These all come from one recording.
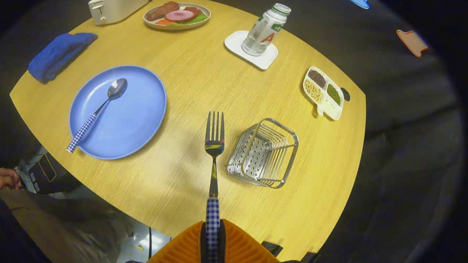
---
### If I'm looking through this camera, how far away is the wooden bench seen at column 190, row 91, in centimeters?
33.1 cm

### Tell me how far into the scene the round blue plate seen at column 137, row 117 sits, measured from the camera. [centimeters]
27.9 cm

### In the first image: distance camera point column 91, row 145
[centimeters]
23.3 cm

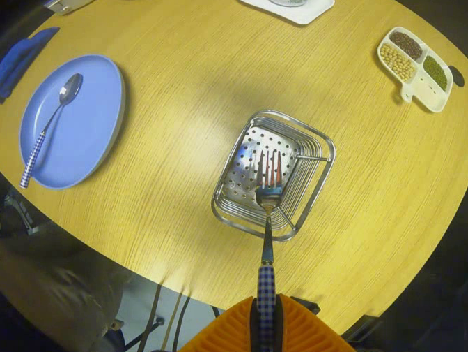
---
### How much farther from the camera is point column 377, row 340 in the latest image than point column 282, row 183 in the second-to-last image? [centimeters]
4.7 cm

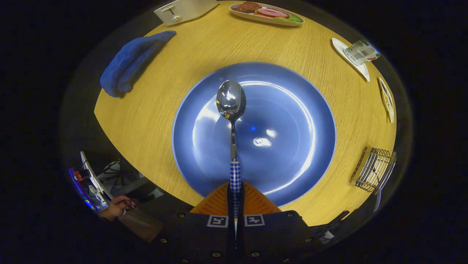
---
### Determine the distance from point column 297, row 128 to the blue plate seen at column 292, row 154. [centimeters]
3.9 cm

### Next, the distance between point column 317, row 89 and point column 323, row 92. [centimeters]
4.6 cm

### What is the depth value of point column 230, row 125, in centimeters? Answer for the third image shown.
14.3 cm

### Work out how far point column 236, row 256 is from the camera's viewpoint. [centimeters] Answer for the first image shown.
7.6 cm

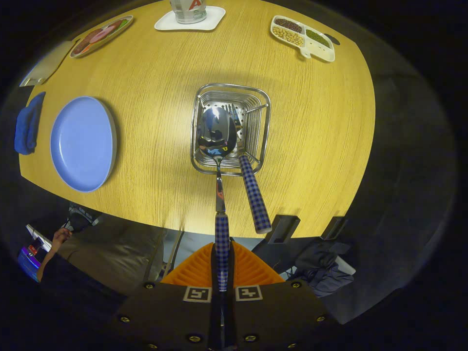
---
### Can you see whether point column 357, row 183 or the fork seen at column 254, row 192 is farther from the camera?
point column 357, row 183

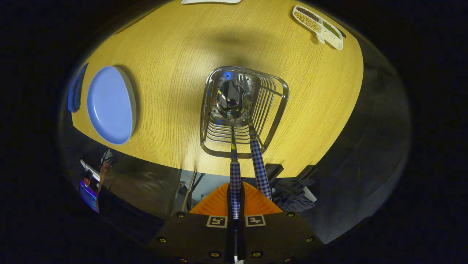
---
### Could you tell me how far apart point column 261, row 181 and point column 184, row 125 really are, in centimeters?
17.9 cm

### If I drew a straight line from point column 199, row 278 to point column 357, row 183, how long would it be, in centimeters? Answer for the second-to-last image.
40.5 cm

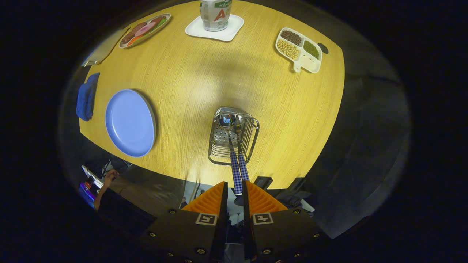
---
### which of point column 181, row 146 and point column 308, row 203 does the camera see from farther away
point column 308, row 203

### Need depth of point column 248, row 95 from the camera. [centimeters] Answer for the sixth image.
26.0 cm

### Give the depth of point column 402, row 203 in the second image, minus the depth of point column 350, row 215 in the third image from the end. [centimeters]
-7.8 cm

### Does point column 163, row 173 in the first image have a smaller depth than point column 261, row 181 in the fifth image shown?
no

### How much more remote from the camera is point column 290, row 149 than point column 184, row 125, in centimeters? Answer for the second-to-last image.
7.1 cm

